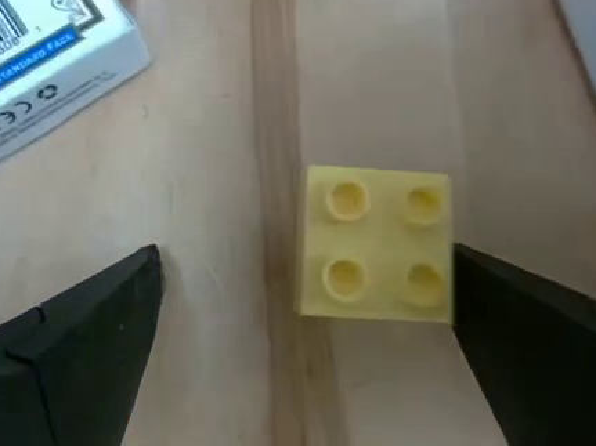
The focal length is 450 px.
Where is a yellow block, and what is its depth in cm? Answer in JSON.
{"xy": [374, 242], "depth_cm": 9.2}
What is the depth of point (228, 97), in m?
0.119
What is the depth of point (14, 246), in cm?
11.0
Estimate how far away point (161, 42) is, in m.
0.121
